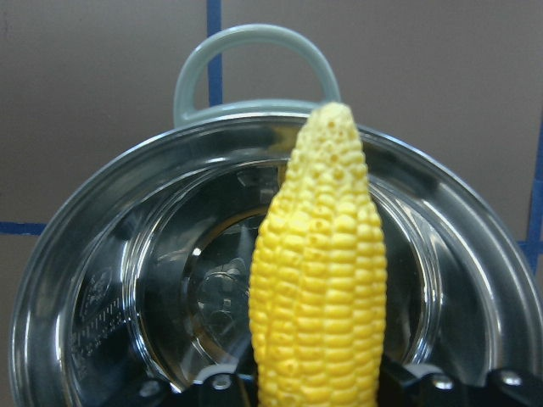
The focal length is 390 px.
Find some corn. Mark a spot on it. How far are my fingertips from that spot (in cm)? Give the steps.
Where the fingertips would meet: pixel (304, 345), depth ≈ 16.0 cm
Corn: pixel (317, 300), depth ≈ 12.0 cm
Ahead = object depth - fingertip depth = 12.0 - 16.0 = -4.0 cm
Right of the fingertips ≈ 0.1 cm
Down from the fingertips ≈ -2.9 cm
Total distance = √(ahead² + right² + down²) = √((-4.0)² + 0.1² + (-2.9)²) = 4.9 cm
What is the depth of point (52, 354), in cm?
18.3
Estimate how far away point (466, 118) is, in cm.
28.1
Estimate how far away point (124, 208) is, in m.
0.173
